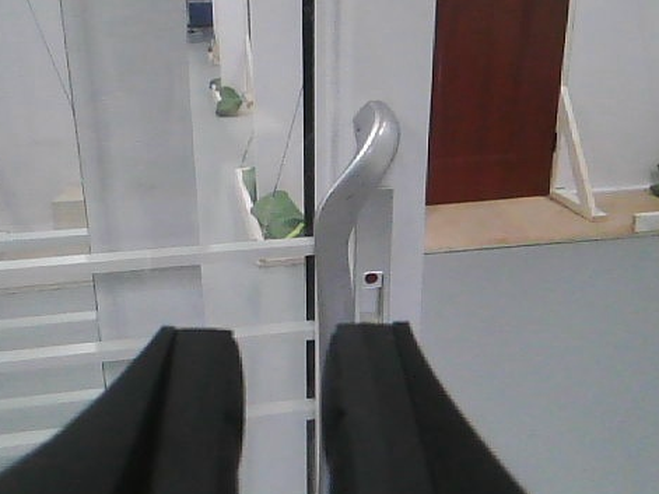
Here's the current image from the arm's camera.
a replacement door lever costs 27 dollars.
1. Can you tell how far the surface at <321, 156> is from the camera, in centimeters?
~53.2 centimeters
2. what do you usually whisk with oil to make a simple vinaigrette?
vinegar
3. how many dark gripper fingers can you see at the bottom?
two
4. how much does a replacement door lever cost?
it costs 27 dollars.
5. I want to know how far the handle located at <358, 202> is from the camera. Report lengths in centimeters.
~50.7 centimeters
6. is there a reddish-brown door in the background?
yes, there is
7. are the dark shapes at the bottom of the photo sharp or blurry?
blurry
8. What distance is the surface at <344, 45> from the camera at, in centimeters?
~48.2 centimeters
